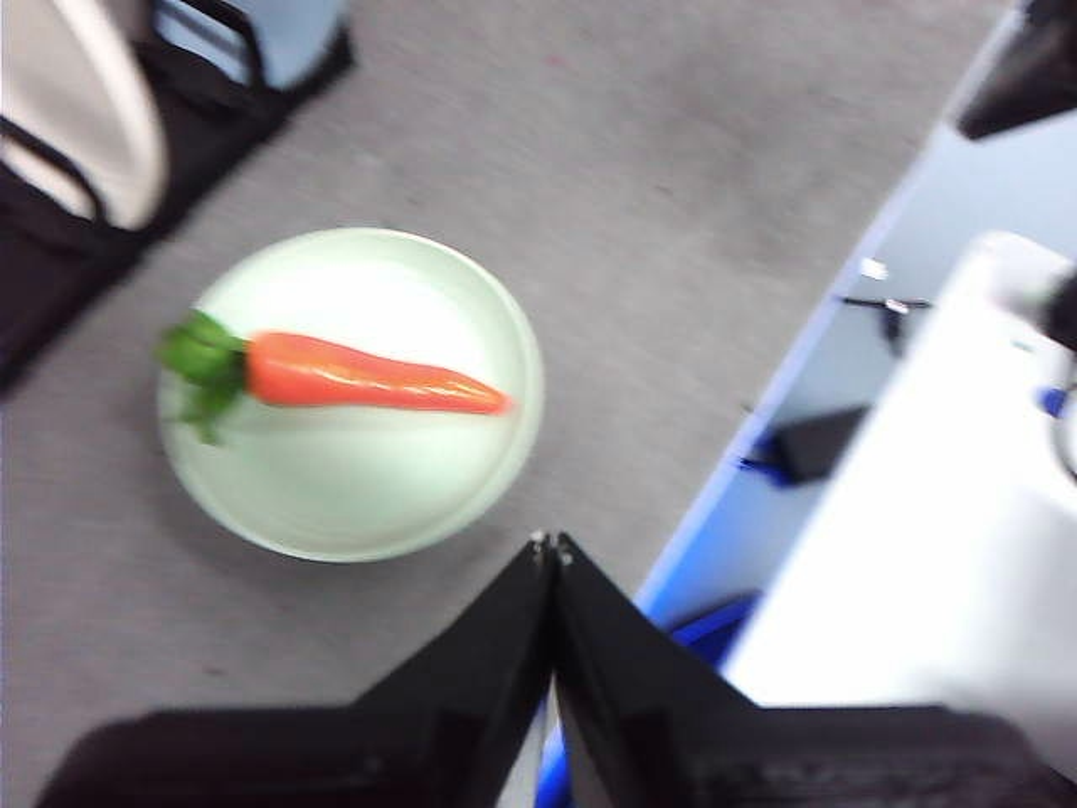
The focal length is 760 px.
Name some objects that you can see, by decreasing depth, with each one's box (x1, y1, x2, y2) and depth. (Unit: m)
- light green plate: [158, 229, 544, 562], 0.418 m
- white plate: [2, 0, 167, 229], 0.417 m
- orange toy carrot: [158, 311, 510, 443], 0.397 m

